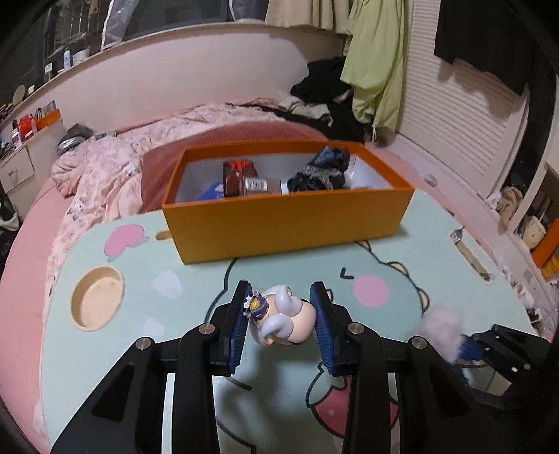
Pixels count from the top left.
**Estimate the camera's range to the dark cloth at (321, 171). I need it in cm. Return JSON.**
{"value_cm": 23.0}

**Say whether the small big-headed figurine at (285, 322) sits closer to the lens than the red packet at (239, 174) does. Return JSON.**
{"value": true}

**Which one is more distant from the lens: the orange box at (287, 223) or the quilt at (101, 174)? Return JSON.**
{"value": "quilt"}

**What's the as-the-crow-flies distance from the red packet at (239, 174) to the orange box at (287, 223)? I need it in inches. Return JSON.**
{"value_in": 3.2}

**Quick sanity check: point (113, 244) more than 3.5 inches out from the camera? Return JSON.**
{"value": true}

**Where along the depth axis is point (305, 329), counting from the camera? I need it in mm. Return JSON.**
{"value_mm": 95}

